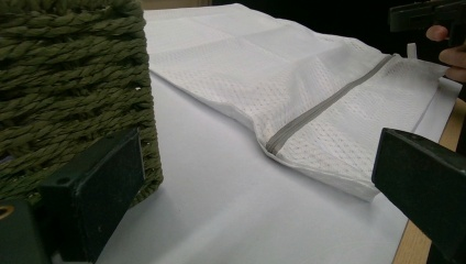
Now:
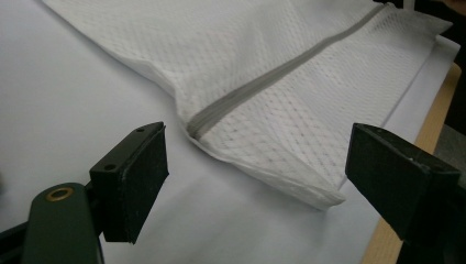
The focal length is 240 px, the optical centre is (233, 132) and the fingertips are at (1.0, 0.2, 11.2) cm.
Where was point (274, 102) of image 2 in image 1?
[318, 130]
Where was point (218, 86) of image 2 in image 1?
[281, 118]
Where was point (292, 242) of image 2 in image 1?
[350, 222]
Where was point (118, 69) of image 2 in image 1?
[206, 110]
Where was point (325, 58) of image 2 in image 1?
[351, 98]
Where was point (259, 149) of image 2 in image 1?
[319, 158]
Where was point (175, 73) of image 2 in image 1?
[246, 111]
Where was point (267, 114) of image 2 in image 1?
[316, 139]
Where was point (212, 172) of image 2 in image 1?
[285, 176]
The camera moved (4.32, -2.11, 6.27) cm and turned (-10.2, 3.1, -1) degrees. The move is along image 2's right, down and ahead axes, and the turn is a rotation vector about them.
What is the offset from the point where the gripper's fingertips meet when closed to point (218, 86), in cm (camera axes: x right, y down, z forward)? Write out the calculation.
Match in image 1: (281, 118)
Lens distortion: small
With the camera's turn undone = (281, 118) rotated by (10.2, -3.1, 1) degrees = (269, 75)
Shift in x = 269 - 218 = 51 px
Pixels from centre = 269 - 233 = 36 px
Depth = (focal length * move right - pixels from centre * move ahead) / shift = (240 * 4.32 - 36 * 6.27) / 51 = (1036.8 - 225.72) / 51 = 811.08 / 51 = 15.9 cm
Right of the camera = (x - centre x) * depth / focal length = (218 - 233) * 15.9 / 240 = -1.0 cm
Down from the camera = (y - centre y) * depth / focal length = (86 - 132) * 15.9 / 240 = -3.0 cm
Offset = (right, down, depth) - fingertips = (-1.0, -3.0, 15.9) - (1.0, 0.2, 11.2) = (-2.0, -3.2, 4.7) cm
Between the fingers? no
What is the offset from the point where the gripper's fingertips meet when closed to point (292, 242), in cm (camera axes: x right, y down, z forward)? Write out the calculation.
Match in image 1: (350, 222)
Lens distortion: small
With the camera's turn undone = (350, 222) rotated by (10.2, -3.1, 1) degrees = (328, 176)
Shift in y = 176 - 242 = -66 px
Pixels from centre = 176 - 132 = 44 px
Depth = (focal length * move down - pixels from centre * move ahead) / shift = (240 * (-2.11) - 44 * 6.27) / (-66) = (-506.4 - 275.88) / (-66) = -782.28 / (-66) = 11.9 cm
Right of the camera = (x - centre x) * depth / focal length = (292 - 233) * 11.9 / 240 = 2.9 cm
Down from the camera = (y - centre y) * depth / focal length = (242 - 132) * 11.9 / 240 = 5.5 cm
Offset = (right, down, depth) - fingertips = (2.9, 5.5, 11.9) - (1.0, 0.2, 11.2) = (1.9, 5.3, 0.7) cm
Between the fingers? no
